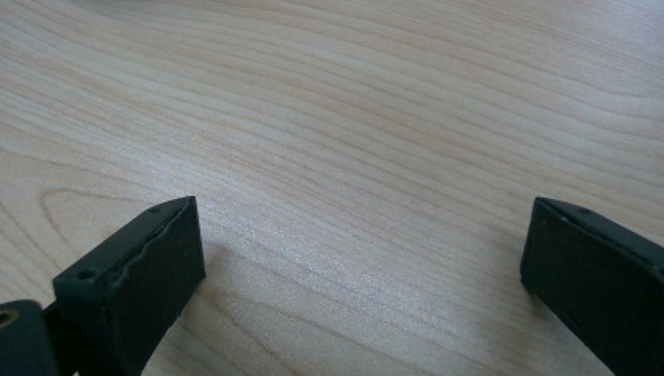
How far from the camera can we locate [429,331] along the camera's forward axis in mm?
89

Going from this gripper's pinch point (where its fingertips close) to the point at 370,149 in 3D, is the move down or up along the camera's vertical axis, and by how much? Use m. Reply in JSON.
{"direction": "up", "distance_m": 0.019}

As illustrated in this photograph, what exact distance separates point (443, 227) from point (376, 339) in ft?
0.123

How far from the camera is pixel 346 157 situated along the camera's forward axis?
113mm

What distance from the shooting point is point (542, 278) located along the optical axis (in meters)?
0.077

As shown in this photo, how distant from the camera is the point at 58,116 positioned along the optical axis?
0.121m

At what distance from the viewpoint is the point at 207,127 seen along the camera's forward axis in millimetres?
119

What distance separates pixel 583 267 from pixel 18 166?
0.530ft

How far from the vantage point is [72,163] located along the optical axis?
112 millimetres

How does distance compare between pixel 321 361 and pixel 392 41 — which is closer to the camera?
pixel 321 361

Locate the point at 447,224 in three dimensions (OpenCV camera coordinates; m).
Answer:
(0.035, 0.011, 0.102)

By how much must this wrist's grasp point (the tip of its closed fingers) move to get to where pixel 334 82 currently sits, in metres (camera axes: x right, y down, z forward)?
(-0.008, -0.046, 0.016)

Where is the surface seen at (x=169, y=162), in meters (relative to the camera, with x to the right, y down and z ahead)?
(-0.054, -0.008, 0.113)

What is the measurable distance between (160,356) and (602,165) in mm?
144

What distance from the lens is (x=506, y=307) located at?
0.091m

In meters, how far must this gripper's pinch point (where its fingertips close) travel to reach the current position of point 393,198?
0.013

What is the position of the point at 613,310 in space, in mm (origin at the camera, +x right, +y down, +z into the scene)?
(51, 22, 61)

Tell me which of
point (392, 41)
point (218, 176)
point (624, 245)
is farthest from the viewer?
point (392, 41)

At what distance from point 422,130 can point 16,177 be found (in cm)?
13.5

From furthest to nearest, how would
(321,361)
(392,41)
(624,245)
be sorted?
1. (392,41)
2. (321,361)
3. (624,245)

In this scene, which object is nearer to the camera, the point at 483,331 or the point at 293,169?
the point at 483,331

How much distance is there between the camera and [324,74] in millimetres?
130

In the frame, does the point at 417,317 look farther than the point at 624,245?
Yes

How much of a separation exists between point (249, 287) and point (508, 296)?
71 mm

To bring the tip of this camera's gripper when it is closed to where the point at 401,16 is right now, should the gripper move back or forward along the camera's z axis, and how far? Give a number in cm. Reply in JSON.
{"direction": "forward", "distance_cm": 3.3}

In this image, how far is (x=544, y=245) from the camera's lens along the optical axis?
7.6 cm
